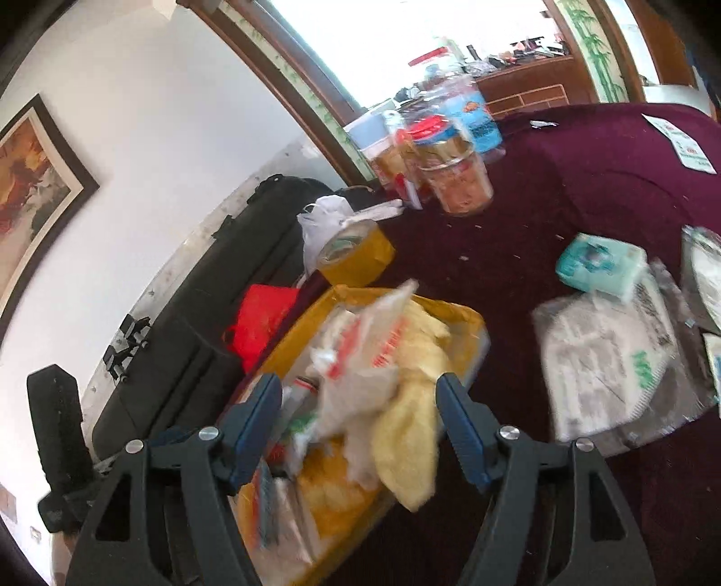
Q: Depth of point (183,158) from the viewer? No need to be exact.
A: 106 centimetres
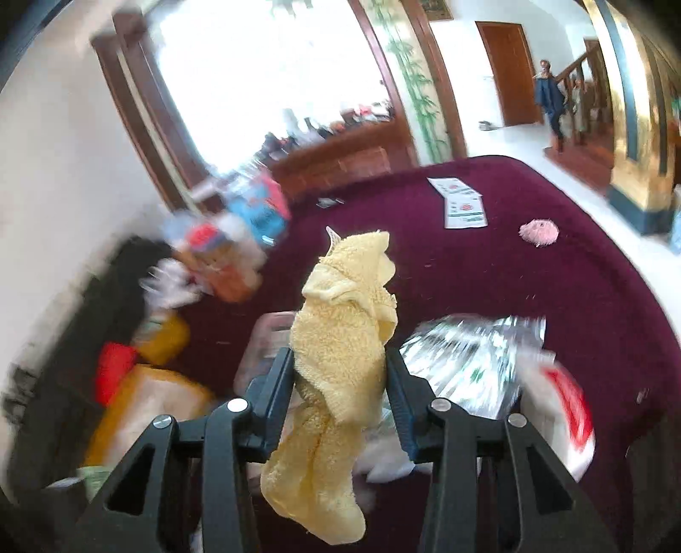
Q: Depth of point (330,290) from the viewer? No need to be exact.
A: 12 centimetres
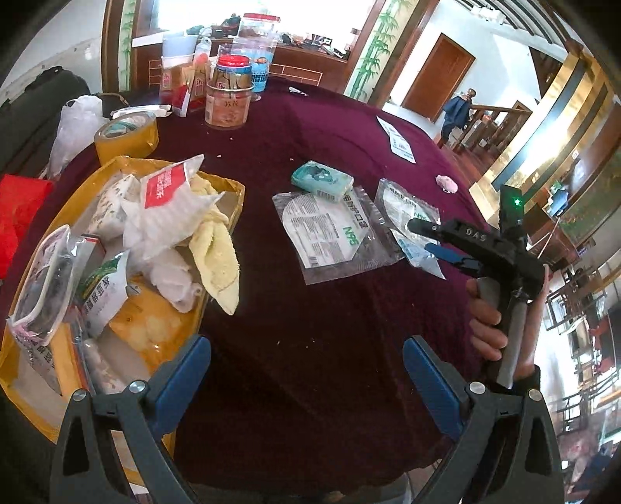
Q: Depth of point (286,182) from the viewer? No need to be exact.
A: 31 centimetres
